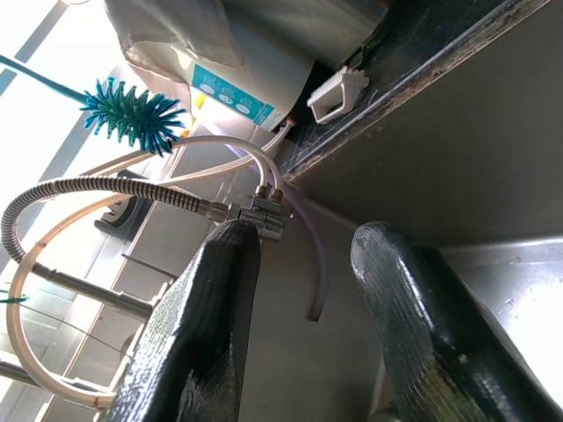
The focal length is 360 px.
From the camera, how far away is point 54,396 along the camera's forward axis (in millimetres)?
374

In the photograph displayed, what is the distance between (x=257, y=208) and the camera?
0.325 m

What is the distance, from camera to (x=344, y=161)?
35.1 cm

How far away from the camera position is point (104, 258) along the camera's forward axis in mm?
446

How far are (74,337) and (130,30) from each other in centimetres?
34.5

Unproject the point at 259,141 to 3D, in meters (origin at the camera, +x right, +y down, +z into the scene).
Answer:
(-0.035, -0.104, 0.512)

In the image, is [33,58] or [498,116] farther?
[33,58]

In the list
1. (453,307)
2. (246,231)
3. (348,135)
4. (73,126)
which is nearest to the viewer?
(453,307)

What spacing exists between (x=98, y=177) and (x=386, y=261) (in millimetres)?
305

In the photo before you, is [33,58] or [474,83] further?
[33,58]

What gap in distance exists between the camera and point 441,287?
0.064m

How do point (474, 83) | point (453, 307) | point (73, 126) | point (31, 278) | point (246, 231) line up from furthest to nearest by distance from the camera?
point (73, 126), point (31, 278), point (474, 83), point (246, 231), point (453, 307)

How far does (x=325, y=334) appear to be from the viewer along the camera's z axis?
45.0 centimetres

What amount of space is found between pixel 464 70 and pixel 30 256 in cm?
42.9

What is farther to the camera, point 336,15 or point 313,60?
point 313,60

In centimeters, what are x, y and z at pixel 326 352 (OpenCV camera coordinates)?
(5.5, 18.0, 44.7)

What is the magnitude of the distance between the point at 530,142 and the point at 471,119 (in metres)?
0.045

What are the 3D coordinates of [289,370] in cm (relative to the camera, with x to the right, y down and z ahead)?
(0.8, 19.3, 42.6)

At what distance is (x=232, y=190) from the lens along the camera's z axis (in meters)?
0.461

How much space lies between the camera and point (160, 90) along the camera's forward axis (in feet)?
1.510

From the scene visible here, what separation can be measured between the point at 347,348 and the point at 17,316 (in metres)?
0.378

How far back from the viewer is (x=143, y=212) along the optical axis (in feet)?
1.590

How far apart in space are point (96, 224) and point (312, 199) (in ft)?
0.975
